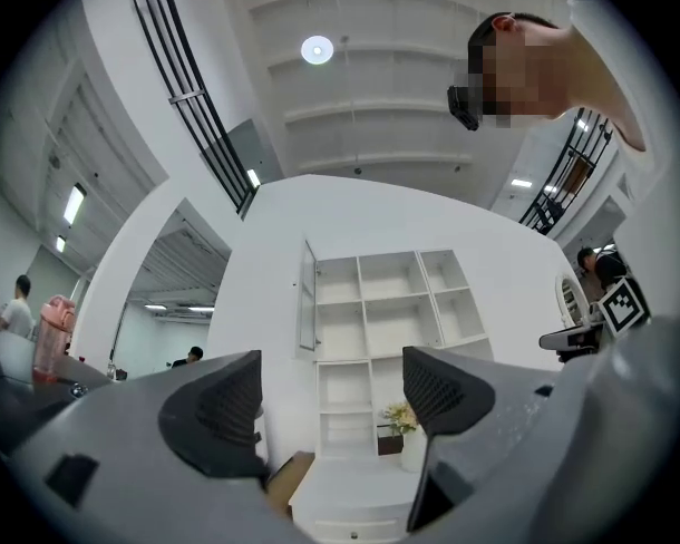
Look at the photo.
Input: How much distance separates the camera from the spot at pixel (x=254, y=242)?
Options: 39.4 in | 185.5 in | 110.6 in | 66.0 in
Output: 66.0 in
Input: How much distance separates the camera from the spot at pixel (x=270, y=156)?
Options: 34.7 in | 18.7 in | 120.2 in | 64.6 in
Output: 120.2 in
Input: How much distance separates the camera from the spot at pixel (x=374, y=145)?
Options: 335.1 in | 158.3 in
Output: 158.3 in
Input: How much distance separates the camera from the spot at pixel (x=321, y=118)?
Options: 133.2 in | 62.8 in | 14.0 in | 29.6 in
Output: 133.2 in
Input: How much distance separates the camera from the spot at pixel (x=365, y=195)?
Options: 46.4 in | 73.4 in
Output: 73.4 in
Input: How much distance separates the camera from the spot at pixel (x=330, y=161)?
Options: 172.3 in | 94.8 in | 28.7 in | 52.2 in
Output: 172.3 in
